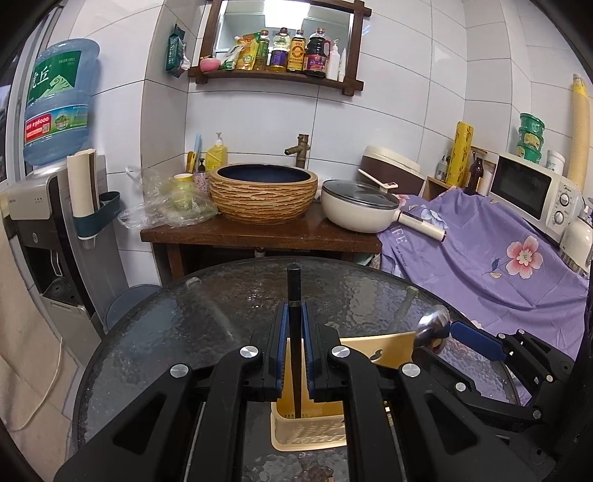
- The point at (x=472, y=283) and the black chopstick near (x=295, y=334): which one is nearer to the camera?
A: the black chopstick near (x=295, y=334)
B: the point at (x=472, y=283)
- A
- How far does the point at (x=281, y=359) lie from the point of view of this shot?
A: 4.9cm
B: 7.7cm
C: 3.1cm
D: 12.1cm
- B
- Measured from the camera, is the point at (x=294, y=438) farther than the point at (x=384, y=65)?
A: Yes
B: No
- B
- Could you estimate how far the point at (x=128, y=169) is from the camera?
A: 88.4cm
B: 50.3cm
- B
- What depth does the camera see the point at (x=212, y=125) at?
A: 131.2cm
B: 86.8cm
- B
